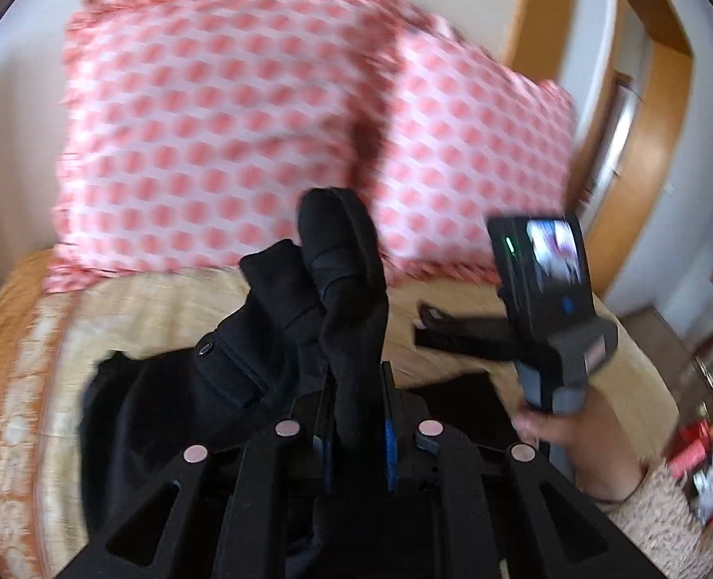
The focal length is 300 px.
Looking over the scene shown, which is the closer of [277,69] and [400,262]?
[277,69]

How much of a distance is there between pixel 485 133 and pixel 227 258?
39.9 cm

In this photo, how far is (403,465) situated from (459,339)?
0.518ft

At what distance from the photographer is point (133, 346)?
0.26 meters

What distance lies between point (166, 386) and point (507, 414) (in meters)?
0.34

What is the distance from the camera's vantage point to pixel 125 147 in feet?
0.85

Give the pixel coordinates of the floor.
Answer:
(662,353)

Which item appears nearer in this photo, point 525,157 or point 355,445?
point 355,445

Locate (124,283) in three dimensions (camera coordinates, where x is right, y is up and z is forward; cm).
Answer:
(-31.3, 1.0, 32.2)

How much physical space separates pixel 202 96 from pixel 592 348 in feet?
1.46

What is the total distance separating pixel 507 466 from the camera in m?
0.06

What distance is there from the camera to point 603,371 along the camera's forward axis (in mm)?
360

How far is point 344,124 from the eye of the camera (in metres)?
0.36

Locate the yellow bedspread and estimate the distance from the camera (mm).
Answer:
(164, 308), 307 mm

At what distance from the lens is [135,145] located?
262mm

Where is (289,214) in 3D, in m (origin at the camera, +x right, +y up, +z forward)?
(-0.085, 0.096, 0.370)

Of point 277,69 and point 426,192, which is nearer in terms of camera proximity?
point 277,69

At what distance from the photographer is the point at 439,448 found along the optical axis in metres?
0.07

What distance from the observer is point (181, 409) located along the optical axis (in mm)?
213
